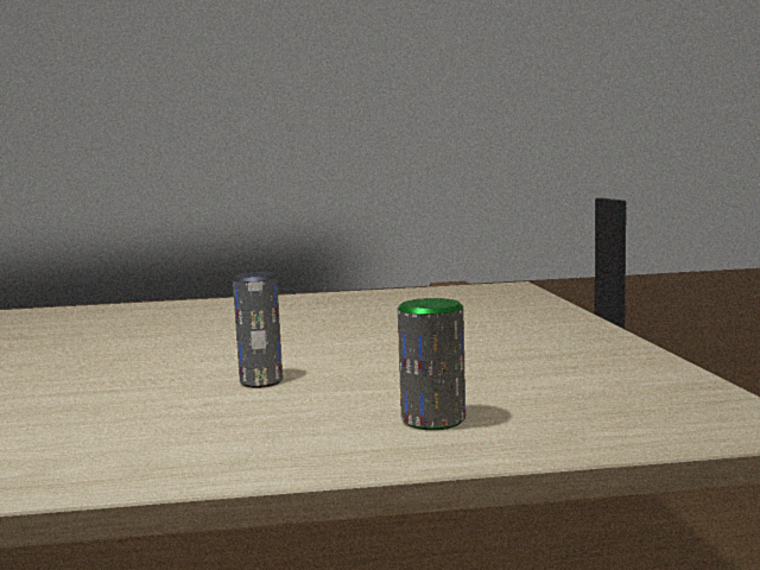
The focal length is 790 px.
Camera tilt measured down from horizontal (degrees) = 9°
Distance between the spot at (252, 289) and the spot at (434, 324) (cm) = 26 cm
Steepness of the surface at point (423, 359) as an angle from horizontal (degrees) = 90°
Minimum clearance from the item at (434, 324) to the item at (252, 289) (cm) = 20 cm
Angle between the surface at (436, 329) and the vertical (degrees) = 0°
